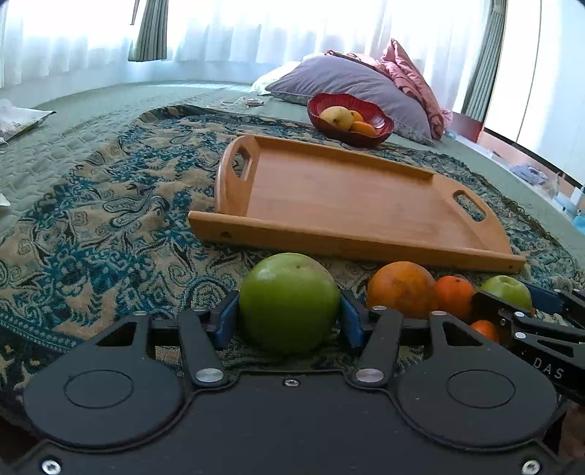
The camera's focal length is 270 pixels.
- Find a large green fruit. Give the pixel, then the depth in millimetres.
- 289,301, 121 mm
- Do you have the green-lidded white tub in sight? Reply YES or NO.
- NO
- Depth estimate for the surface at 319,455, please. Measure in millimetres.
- Approx. 37 mm
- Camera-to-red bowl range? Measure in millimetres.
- Approx. 581 mm
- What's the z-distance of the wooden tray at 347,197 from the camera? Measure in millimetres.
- Approx. 319 mm
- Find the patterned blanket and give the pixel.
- 110,219
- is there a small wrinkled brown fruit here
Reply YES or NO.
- NO
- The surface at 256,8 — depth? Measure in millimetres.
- Approx. 1244 mm
